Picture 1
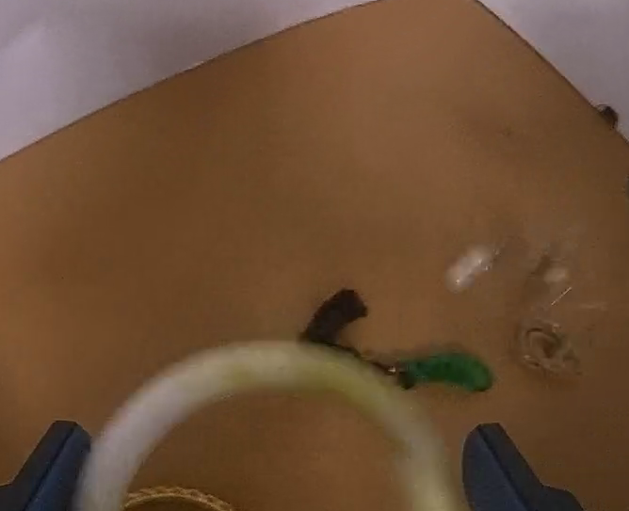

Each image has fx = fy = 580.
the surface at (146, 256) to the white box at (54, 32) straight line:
9.6 cm.
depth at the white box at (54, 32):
19.2 cm.
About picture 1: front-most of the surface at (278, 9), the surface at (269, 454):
The surface at (269, 454).
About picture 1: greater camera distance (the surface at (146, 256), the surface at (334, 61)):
The surface at (334, 61).
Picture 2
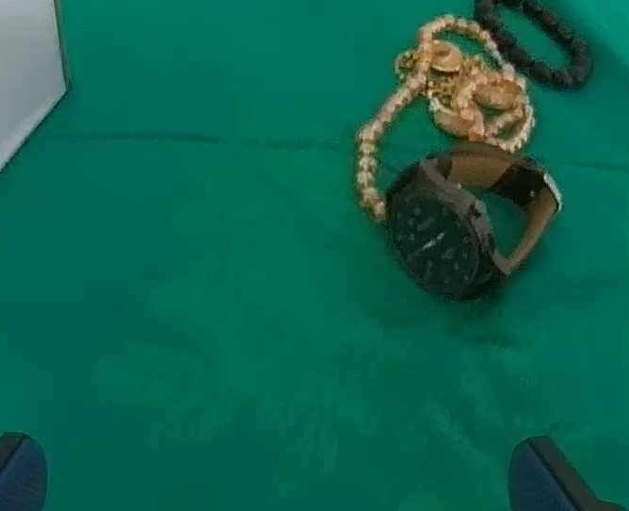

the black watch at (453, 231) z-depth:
18.8 cm.
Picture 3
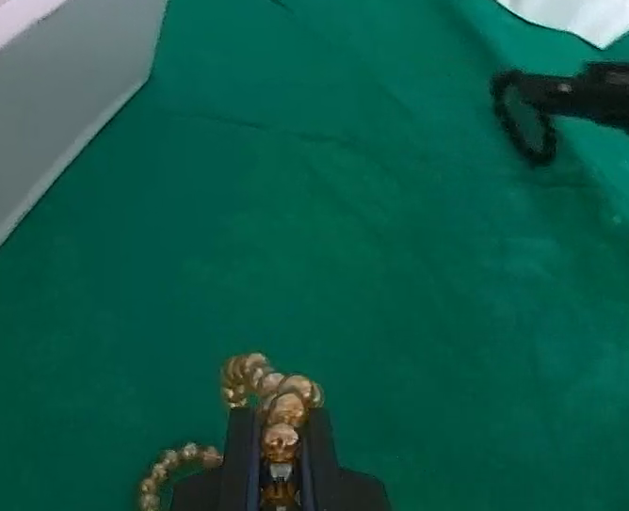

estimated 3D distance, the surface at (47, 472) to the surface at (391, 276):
18.3 cm.
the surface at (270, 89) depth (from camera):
33.9 cm.
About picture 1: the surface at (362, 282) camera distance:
24.0 cm.
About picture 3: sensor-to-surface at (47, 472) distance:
17.5 cm.
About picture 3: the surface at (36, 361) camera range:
19.6 cm.
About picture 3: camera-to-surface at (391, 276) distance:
28.7 cm.
